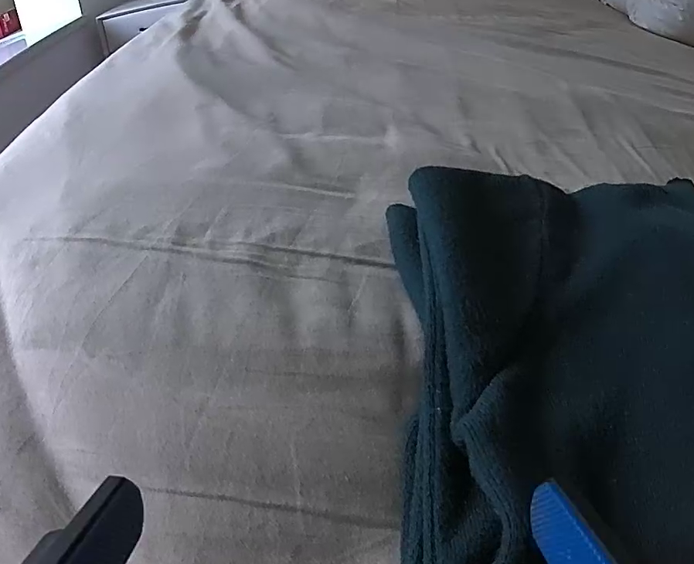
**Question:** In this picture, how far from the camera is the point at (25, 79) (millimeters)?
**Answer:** 1210 millimeters

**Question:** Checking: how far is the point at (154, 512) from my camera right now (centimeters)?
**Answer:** 15.8 centimeters

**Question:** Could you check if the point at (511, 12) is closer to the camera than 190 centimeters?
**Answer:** Yes

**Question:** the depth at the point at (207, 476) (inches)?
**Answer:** 6.7 inches

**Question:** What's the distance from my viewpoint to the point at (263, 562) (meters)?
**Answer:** 0.146 meters

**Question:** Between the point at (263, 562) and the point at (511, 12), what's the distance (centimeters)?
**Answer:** 103.0 centimeters

